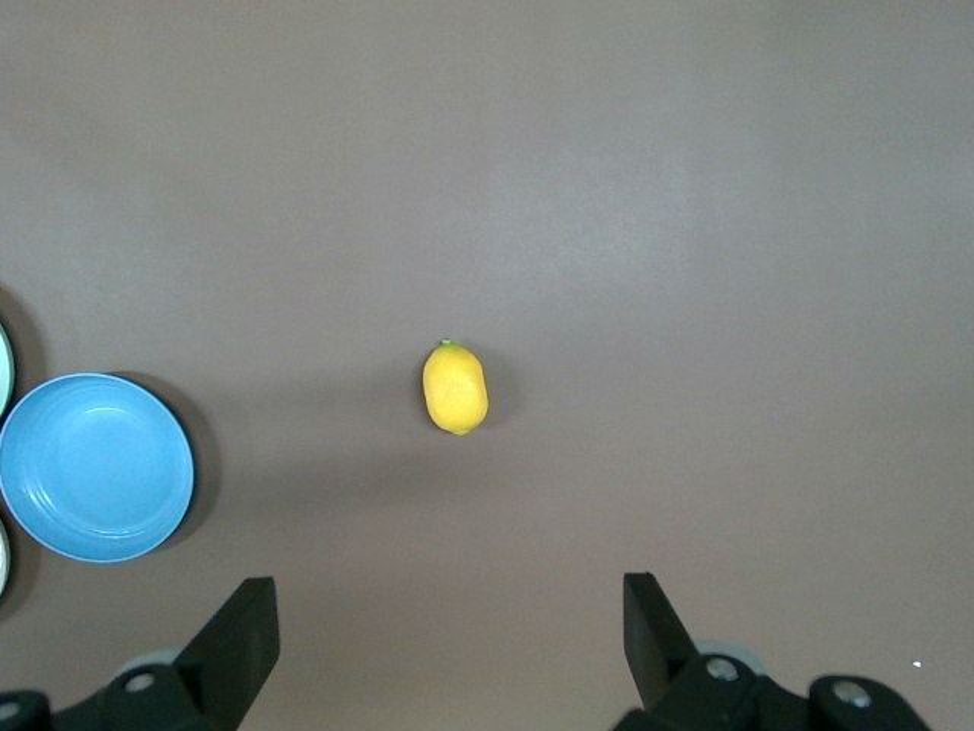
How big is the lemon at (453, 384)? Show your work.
Actual size: about 9.2 cm
Opposite edges: (445, 339), (463, 432)
Apparent size = sqrt((463 - 445)^2 + (432 - 339)^2) = 95 px
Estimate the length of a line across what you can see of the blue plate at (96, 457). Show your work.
Actual size: about 19.8 cm
Opposite edges: (96, 373), (96, 561)
Apparent size = 561 - 373 = 188 px
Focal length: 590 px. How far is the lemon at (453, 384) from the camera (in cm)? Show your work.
Depth = focal length * actual size / apparent size = 590 * 9.2 / 95 = 57.1 cm
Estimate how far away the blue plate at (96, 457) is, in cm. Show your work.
Depth = focal length * actual size / apparent size = 590 * 19.8 / 188 = 62.1 cm
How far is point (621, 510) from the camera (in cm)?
62.2
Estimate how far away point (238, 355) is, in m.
0.602
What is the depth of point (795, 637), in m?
0.640
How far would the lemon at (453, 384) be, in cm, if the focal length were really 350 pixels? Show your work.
Depth = focal length * actual size / apparent size = 350 * 9.2 / 95 = 33.9 cm
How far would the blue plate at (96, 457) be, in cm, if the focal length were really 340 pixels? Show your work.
Depth = focal length * actual size / apparent size = 340 * 19.8 / 188 = 35.8 cm
